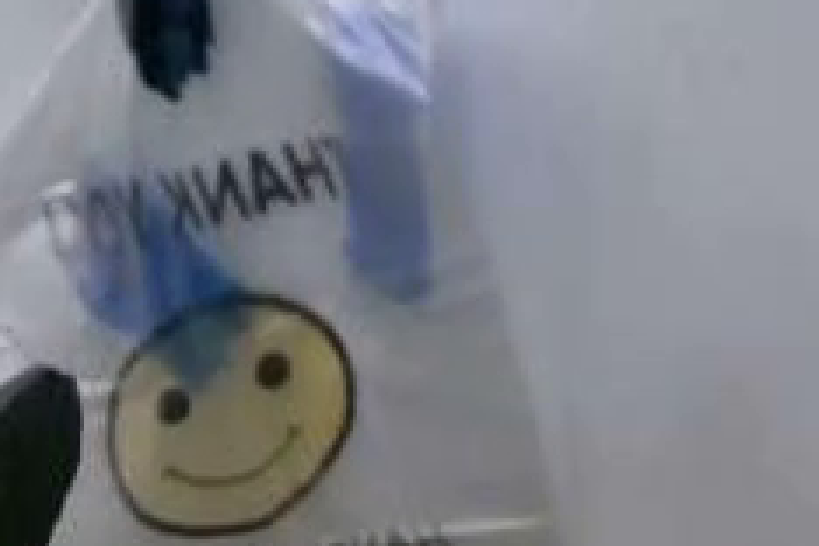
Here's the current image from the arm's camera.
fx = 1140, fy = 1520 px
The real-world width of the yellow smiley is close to 117 millimeters.
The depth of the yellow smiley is 551 millimeters.
